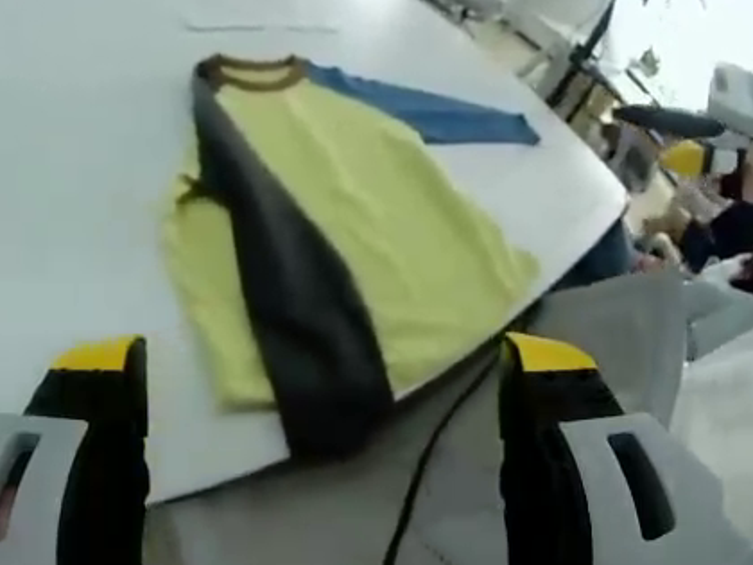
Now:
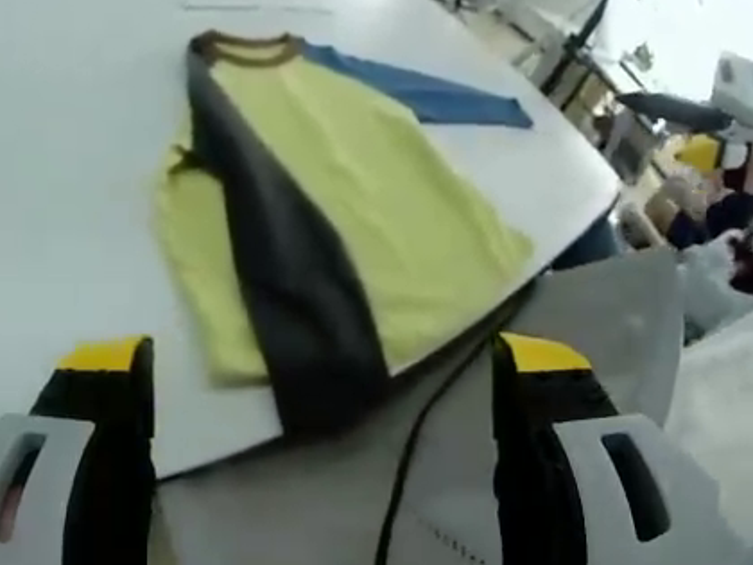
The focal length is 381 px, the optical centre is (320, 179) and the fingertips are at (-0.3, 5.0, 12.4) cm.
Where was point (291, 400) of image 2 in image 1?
[297, 425]
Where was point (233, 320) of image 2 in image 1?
[243, 349]
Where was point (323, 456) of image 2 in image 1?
[332, 478]
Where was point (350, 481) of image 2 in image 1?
[359, 500]
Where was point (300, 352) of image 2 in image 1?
[306, 379]
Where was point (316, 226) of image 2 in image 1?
[322, 254]
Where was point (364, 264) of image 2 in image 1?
[370, 291]
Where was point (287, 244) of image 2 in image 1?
[294, 273]
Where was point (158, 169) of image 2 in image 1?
[165, 198]
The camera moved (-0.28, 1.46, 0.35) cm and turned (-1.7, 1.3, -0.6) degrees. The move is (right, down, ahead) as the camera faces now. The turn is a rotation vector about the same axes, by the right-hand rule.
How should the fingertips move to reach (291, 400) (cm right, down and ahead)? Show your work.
Same point in image 1: (297, 425)
Lens distortion: too large to triangulate
Estimated depth ≈ 21.6 cm
Right of the camera ≈ -1.9 cm
Down from the camera ≈ 14.3 cm
From the fingertips = (right, down, depth) − fingertips = (-1.9, 14.3, 21.6) − (-0.3, 5.0, 12.4) = (-1.6, 9.3, 9.2) cm
Is that point where the fingertips would close? no
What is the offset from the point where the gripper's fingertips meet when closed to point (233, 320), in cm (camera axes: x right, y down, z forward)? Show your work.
Same point in image 1: (243, 349)
Lens distortion: too large to triangulate
Estimated depth ≈ 24.5 cm
Right of the camera ≈ -6.0 cm
Down from the camera ≈ 9.7 cm
From the fingertips = (right, down, depth) − fingertips = (-6.0, 9.7, 24.5) − (-0.3, 5.0, 12.4) = (-5.7, 4.7, 12.1) cm
Is that point where the fingertips would close? no
